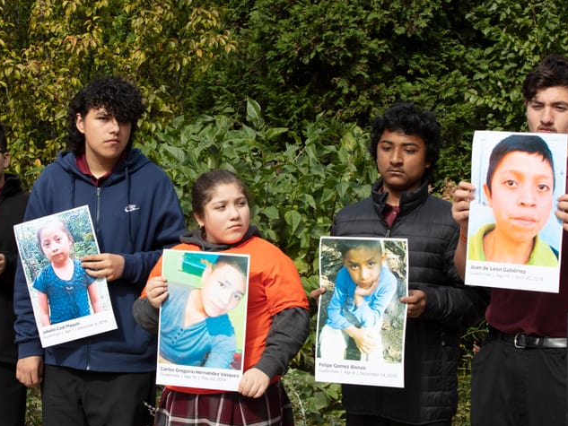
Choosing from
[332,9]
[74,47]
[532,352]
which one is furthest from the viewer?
[332,9]

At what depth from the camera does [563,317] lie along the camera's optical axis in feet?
9.69

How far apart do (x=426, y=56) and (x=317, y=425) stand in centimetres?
689

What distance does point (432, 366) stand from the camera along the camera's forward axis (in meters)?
3.28

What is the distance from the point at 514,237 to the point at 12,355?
7.80ft

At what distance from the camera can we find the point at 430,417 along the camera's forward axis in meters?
3.23

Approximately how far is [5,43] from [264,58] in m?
3.67

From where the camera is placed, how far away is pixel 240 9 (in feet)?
38.2

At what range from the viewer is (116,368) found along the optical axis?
3.47 m

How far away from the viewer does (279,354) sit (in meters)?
3.09

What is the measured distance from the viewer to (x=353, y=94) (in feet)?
35.5

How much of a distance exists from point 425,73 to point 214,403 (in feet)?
26.9

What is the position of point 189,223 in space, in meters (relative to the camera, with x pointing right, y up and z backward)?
(-0.58, -0.07, -5.30)

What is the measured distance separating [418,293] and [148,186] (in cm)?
122

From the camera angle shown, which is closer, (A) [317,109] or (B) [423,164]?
(B) [423,164]

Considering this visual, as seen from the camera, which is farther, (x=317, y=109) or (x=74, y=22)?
(x=317, y=109)

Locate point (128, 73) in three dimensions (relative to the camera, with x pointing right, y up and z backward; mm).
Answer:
(-1481, 1327, -8164)

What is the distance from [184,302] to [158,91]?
17.7 feet

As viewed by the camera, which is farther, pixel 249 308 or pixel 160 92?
pixel 160 92

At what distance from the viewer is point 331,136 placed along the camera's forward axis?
10.0m

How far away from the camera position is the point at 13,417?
4.02m

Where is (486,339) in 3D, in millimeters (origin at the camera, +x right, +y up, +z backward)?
(741, -462, -3163)

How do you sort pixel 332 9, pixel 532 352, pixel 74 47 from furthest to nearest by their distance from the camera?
pixel 332 9 → pixel 74 47 → pixel 532 352
